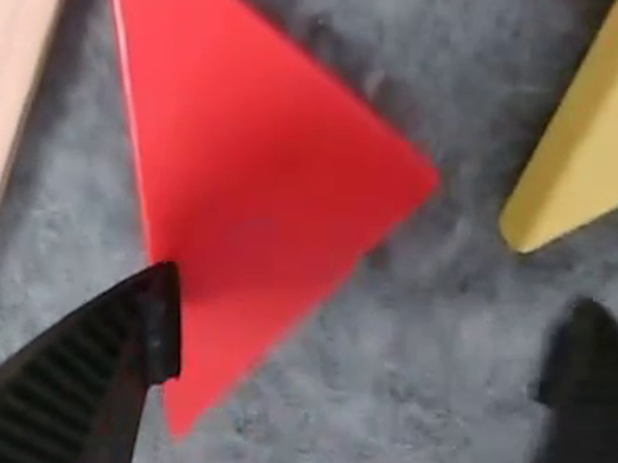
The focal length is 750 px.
Prompt: How far does the camera sit from the red triangle at (237, 152) (cm)? Just the number.
Response: 12.3

Prompt: What is the Euclidean distance between the red triangle at (237, 152) and the spot at (393, 275) (cm)? Just the number.
Response: 4.1

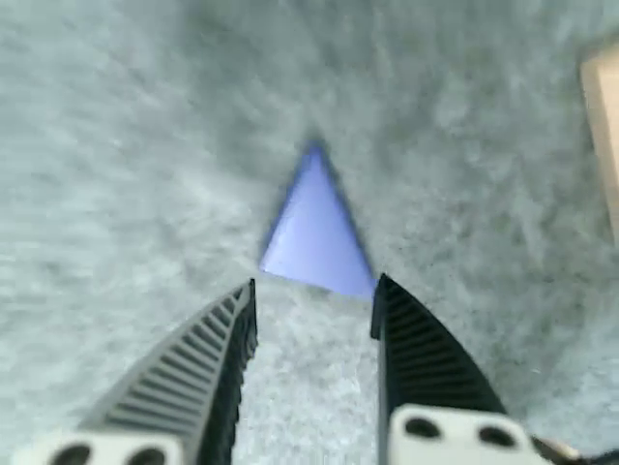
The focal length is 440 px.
Prompt: How far does the camera sit from the dark blue triangle at (314, 228) (cm)? Just the number.
Response: 14.9

Prompt: What is the Euclidean distance between the spot at (478, 166) and the dark blue triangle at (314, 228) (cm)? Just the number.
Response: 5.8

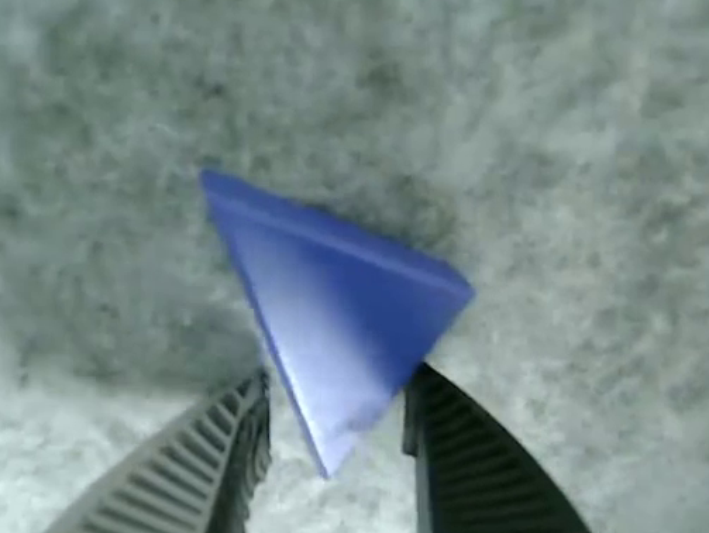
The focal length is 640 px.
Prompt: How far does the camera sit from the dark blue triangle at (336, 306) (cm)? Just the number.
Response: 10.5

Prompt: What is the Euclidean distance between the dark blue triangle at (336, 306) and the spot at (695, 182) (cm)? Just the number.
Response: 7.0

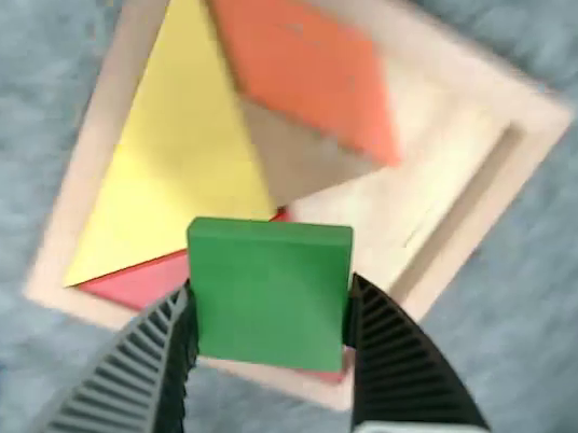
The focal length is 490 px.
Prompt: How far does the camera sit from the wooden tray at (540, 113) (cm)? Just the number.
Response: 12.7

Prompt: What is the Euclidean distance between the wooden tray at (540, 113) and the spot at (153, 420) (cm)? Just the number.
Response: 11.4

